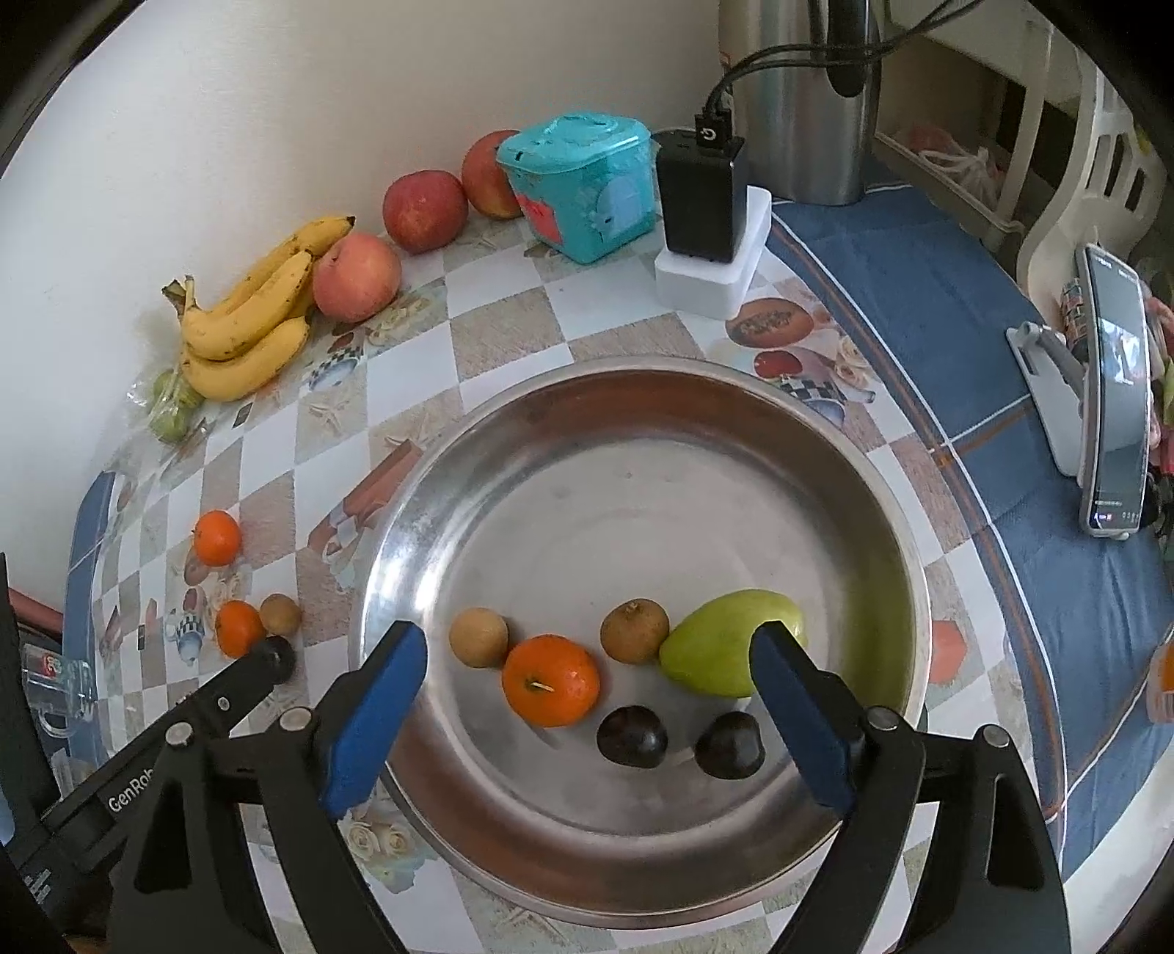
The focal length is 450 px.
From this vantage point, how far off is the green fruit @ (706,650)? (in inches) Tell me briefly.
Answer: About 5.6 inches from the camera.
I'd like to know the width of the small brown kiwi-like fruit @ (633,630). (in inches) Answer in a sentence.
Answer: I'd say 0.9 inches.
